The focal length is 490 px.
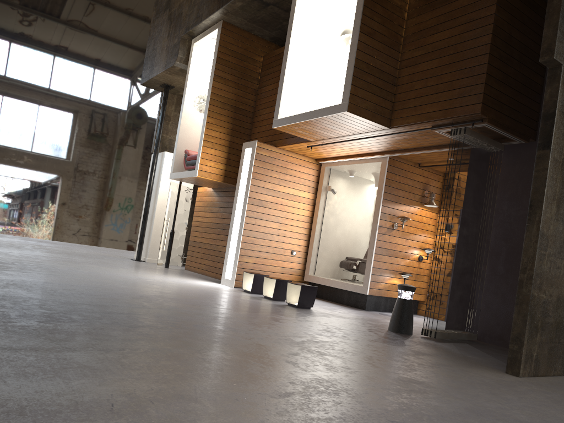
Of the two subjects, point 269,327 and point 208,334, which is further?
point 269,327

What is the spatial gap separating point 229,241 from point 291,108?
3.15 metres

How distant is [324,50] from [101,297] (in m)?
6.15

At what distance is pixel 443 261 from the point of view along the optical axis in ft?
22.4

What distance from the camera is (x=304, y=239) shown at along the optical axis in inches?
432

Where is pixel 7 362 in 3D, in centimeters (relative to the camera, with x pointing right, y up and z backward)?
(-157, -73, -280)

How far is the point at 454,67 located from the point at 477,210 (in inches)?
80.7

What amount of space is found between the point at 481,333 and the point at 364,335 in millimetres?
2426

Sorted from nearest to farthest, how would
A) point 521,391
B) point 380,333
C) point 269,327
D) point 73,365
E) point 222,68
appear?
point 73,365 → point 521,391 → point 269,327 → point 380,333 → point 222,68

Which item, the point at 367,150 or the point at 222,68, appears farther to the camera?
the point at 222,68

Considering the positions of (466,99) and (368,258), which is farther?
(368,258)

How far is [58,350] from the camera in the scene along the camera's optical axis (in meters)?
3.24

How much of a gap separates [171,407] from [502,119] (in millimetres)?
6042

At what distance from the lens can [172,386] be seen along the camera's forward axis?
9.32 feet

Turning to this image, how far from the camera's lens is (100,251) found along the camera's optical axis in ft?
50.5

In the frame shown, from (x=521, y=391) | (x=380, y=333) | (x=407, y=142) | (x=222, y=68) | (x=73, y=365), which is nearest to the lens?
(x=73, y=365)

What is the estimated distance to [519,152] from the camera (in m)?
7.38

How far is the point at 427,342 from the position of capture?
6.35 metres

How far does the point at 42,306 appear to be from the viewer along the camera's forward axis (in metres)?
4.68

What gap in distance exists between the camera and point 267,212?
34.0 feet

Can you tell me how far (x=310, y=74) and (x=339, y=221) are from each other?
140 inches

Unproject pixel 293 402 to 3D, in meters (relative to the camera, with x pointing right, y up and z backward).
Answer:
(0.07, -0.99, -2.90)

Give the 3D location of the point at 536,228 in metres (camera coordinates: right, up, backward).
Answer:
(2.59, 0.08, -4.96)
